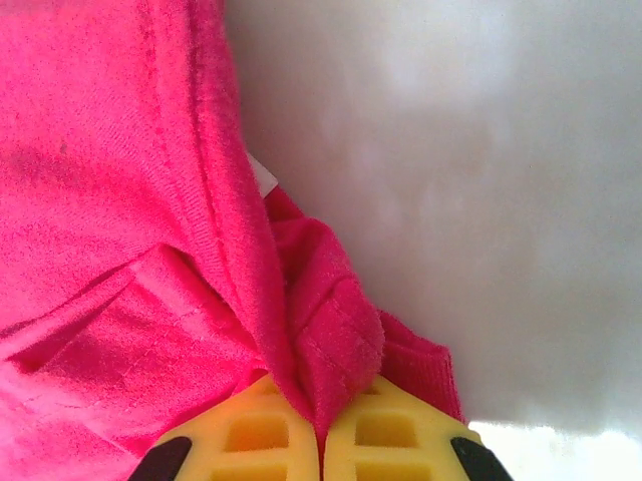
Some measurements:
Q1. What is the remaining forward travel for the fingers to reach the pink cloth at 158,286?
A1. approx. 1.4 cm

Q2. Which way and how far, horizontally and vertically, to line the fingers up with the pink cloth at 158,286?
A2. left: 4.1 cm and up: 2.1 cm

